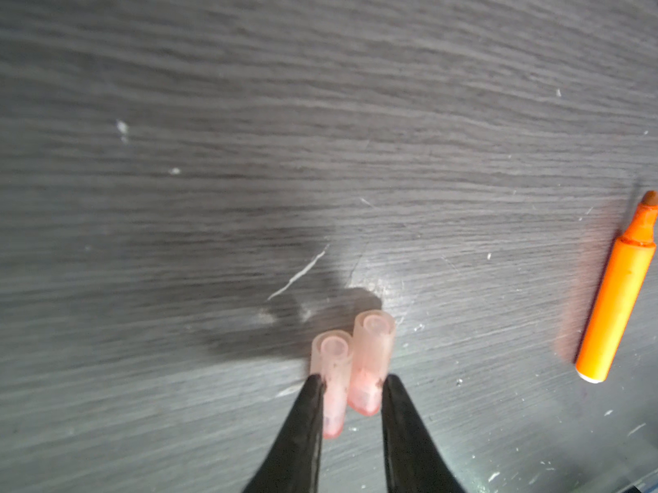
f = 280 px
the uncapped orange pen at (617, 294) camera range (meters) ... 0.143
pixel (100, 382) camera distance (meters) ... 0.089
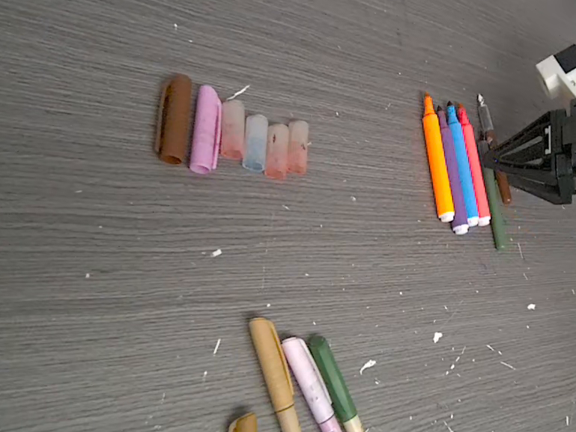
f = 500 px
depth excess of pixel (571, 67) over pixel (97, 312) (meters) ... 0.136
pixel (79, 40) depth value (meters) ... 0.368
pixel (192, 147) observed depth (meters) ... 0.367
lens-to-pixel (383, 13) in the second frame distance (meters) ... 0.500
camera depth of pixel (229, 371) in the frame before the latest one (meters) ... 0.100
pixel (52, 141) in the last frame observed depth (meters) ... 0.342
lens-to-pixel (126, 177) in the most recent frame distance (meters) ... 0.352
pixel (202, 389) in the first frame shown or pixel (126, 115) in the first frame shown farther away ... pixel (202, 389) in the first frame shown
